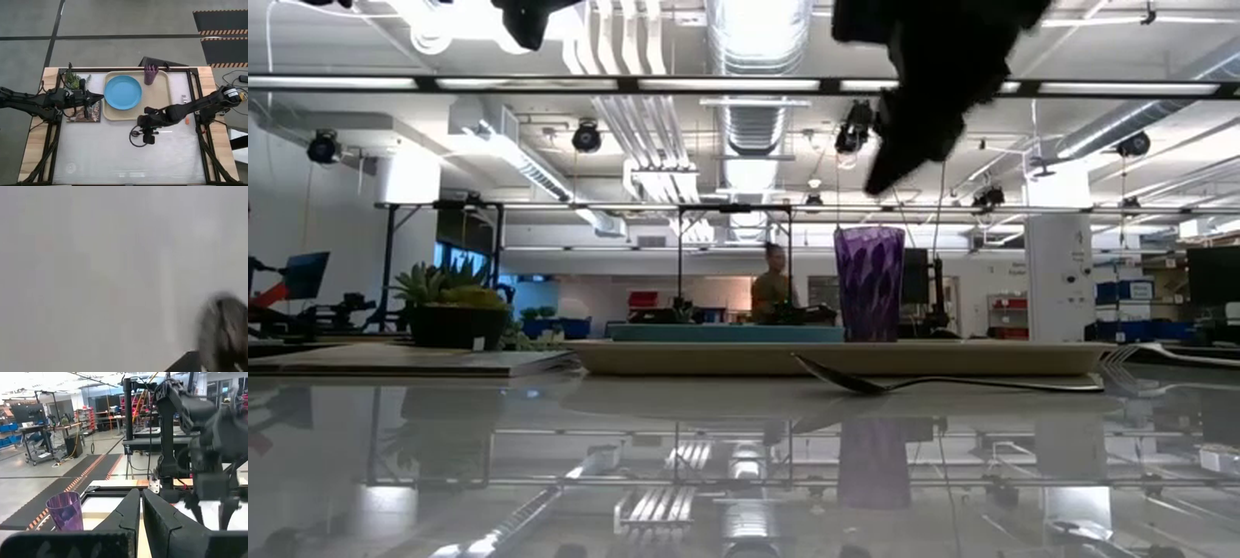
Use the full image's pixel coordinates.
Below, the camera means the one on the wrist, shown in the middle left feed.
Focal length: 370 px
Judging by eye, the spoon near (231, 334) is 0.22 m from the camera.
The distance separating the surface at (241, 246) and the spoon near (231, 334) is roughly 0.06 m.
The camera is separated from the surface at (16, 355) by 0.26 m.
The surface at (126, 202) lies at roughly 0.26 m from the camera.
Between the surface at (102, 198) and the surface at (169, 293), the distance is 0.08 m.
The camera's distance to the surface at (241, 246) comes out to 0.23 m.
